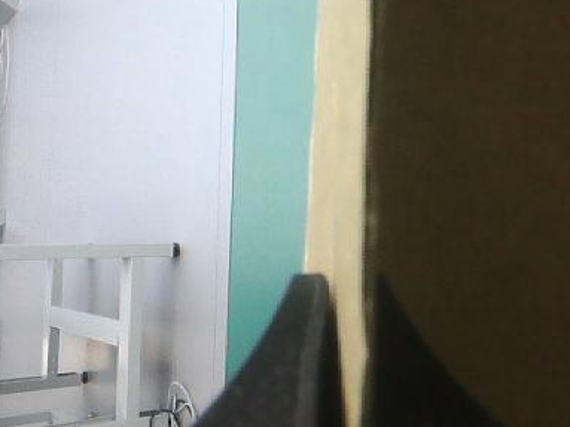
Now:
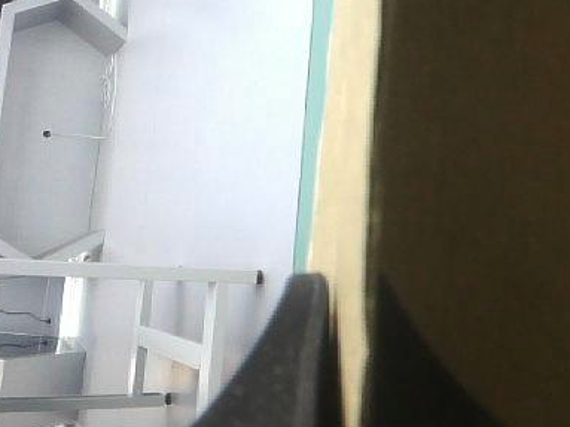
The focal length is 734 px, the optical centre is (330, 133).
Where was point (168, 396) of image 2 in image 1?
[85, 375]
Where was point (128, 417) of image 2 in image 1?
[43, 399]
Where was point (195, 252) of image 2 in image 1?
[106, 228]
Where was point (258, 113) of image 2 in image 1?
[166, 84]
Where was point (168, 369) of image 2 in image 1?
[84, 348]
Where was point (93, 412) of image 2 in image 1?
[4, 397]
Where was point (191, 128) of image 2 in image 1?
[95, 101]
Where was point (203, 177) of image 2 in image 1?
[110, 151]
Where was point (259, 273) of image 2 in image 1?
[176, 245]
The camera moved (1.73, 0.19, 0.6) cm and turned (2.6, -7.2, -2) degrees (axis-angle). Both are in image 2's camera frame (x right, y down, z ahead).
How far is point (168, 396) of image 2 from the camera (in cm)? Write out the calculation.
Match in image 1: (85, 375)
Lens distortion: small
With the camera's turn undone = (85, 375) rotated by (-2.6, 7.2, 2) degrees = (172, 397)
Shift in x = 172 - 168 = 4 px, too small to triangulate
Depth ≈ 336.0 cm
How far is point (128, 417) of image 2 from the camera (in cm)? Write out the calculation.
Match in image 1: (43, 399)
Lens distortion: small
With the camera's turn undone = (43, 399) rotated by (-2.6, 7.2, 2) degrees = (132, 417)
Shift in x = 132 - 128 = 4 px, too small to triangulate
Depth ≈ 344.1 cm
